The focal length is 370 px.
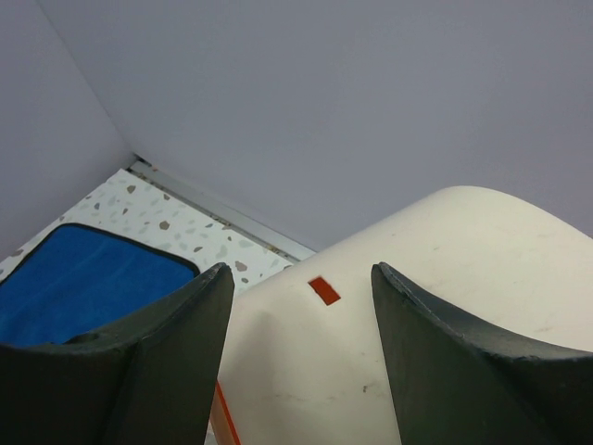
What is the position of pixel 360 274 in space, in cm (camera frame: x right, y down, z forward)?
(2.3, 1.9, 15.0)

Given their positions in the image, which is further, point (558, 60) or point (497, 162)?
point (497, 162)

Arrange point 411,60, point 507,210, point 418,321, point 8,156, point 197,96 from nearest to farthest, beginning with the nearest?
point 418,321
point 507,210
point 411,60
point 197,96
point 8,156

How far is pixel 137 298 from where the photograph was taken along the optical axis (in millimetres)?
457

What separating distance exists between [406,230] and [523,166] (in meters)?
0.13

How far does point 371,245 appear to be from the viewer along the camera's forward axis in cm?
16.1

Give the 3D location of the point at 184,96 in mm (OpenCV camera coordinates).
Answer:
(-141, -155, 430)

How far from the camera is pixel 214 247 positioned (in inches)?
19.56

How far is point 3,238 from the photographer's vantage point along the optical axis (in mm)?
543

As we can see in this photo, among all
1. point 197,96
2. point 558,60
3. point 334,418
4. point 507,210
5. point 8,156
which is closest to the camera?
point 334,418

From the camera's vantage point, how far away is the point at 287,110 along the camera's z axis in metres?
0.34

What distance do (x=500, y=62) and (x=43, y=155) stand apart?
619 mm

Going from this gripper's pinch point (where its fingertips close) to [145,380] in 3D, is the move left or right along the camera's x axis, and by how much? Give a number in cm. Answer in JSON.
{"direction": "left", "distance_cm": 2.9}

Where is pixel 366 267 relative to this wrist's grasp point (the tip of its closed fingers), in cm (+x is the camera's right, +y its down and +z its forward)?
(2.8, -0.1, 0.4)

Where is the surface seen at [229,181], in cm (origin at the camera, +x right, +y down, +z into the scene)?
(-10.5, -6.6, 51.5)

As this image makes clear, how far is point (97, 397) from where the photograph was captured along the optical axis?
56mm

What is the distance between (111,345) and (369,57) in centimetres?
24.5

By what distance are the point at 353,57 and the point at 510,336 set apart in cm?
23.2

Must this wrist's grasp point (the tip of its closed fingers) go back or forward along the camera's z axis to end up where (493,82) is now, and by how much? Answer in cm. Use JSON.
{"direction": "forward", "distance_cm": 6.3}

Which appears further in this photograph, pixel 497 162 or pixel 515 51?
pixel 497 162

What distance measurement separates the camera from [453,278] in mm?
142

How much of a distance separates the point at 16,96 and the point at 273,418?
59.6 cm

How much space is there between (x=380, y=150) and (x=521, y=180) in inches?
4.24

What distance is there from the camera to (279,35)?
28.4cm

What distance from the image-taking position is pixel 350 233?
418 millimetres

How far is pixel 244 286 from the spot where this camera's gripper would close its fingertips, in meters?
0.32

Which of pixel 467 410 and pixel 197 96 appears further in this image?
pixel 197 96
